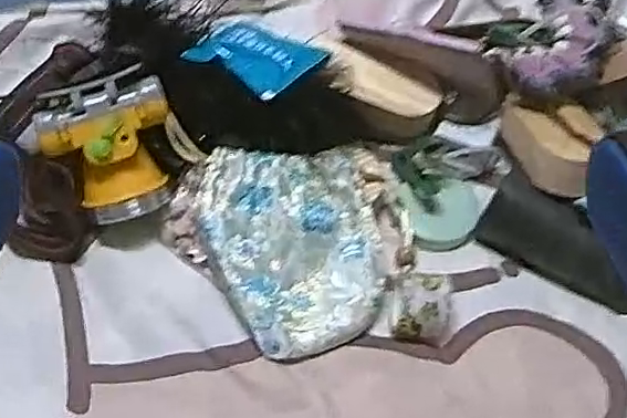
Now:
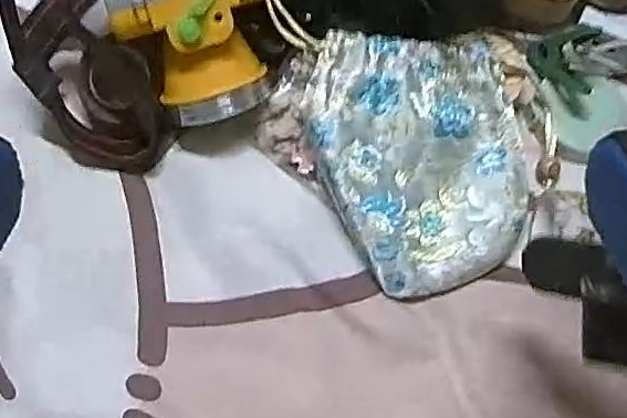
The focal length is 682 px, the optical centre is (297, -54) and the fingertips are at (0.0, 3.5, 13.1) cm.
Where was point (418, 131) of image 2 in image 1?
[289, 227]
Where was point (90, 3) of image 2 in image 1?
[23, 127]
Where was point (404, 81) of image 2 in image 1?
[276, 187]
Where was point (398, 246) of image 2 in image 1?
[273, 318]
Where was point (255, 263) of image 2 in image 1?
[160, 333]
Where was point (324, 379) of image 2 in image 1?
out of view
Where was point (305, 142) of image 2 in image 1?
[199, 237]
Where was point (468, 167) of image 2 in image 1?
[332, 256]
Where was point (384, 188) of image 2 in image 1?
[261, 272]
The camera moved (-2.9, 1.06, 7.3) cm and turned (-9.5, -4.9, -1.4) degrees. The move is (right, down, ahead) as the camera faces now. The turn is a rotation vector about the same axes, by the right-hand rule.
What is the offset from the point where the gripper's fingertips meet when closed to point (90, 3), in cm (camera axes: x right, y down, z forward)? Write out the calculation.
Same point in image 1: (23, 127)
Lens distortion: too large to triangulate
Estimated depth ≈ 29.8 cm
Right of the camera ≈ -9.4 cm
Down from the camera ≈ 2.6 cm
From the fingertips = (right, down, depth) - fingertips = (-9.4, 2.6, 29.8) - (0.0, 3.5, 13.1) = (-9.4, -0.9, 16.7) cm
Between the fingers? no
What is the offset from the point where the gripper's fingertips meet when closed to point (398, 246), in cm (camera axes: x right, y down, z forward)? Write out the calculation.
Same point in image 1: (273, 318)
Lens distortion: too large to triangulate
Estimated depth ≈ 25.1 cm
Right of the camera ≈ 4.0 cm
Down from the camera ≈ 11.9 cm
From the fingertips = (right, down, depth) - fingertips = (4.0, 11.9, 25.1) - (0.0, 3.5, 13.1) = (4.0, 8.4, 12.0) cm
Between the fingers? no
